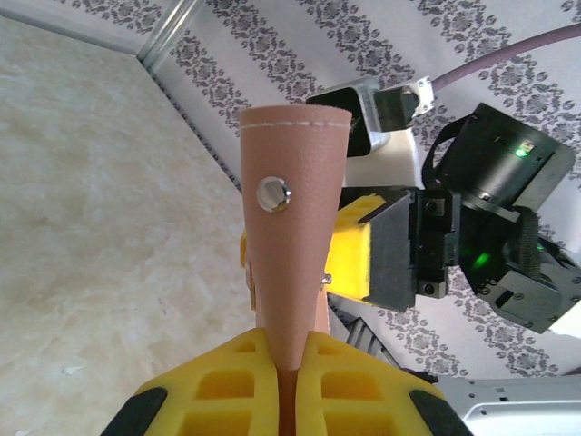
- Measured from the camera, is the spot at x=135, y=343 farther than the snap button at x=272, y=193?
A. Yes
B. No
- A. Yes
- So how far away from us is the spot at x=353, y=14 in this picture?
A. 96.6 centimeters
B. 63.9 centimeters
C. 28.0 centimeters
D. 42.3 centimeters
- B. 63.9 centimeters
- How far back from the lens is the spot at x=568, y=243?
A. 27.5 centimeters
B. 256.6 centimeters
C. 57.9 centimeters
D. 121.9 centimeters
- C. 57.9 centimeters
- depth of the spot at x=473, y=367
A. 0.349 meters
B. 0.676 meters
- B. 0.676 meters
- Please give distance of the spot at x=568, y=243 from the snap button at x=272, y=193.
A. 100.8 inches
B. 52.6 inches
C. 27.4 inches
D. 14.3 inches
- C. 27.4 inches
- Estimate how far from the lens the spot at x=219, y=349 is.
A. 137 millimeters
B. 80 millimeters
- B. 80 millimeters
